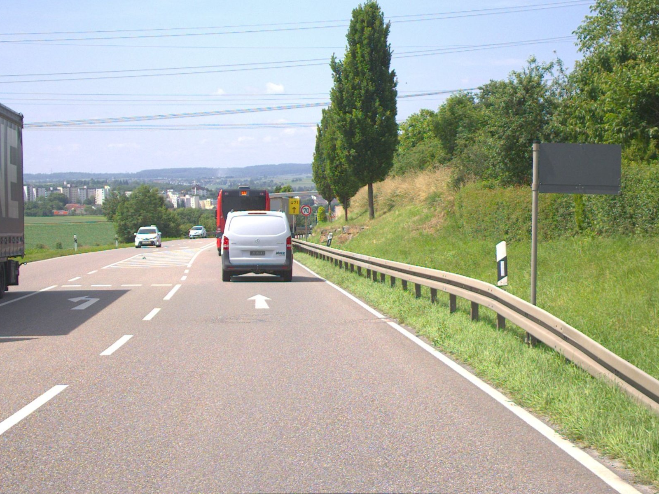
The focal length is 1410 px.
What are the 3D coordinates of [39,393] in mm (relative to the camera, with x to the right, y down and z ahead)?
(-2597, 1303, 12647)

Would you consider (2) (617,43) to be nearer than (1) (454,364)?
No

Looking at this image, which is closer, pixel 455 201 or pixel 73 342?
pixel 73 342

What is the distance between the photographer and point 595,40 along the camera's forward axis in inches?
1831

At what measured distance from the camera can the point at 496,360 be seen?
14350 millimetres

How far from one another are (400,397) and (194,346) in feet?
18.2

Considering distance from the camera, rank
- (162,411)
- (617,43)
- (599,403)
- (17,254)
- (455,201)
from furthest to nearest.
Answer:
(455,201), (617,43), (17,254), (162,411), (599,403)

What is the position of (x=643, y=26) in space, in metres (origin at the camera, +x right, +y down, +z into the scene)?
(10.24, -7.17, 46.04)

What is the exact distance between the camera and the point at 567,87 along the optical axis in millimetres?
48820

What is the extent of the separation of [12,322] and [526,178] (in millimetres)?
28945

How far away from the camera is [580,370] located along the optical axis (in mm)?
12804

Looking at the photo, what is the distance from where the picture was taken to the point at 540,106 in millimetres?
46851

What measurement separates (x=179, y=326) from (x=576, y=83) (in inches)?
1213

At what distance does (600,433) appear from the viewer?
940 centimetres

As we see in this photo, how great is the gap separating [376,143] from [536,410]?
188 ft

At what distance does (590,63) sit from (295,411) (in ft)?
108

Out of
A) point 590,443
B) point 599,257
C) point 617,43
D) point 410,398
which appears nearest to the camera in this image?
point 590,443

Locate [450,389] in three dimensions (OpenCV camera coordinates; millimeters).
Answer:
(1107, 1292, 12898)

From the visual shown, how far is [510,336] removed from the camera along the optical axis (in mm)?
16512

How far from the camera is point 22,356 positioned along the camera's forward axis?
16205 millimetres

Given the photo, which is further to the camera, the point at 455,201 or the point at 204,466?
the point at 455,201

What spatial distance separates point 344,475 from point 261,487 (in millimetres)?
586

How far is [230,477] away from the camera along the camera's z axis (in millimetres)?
8518
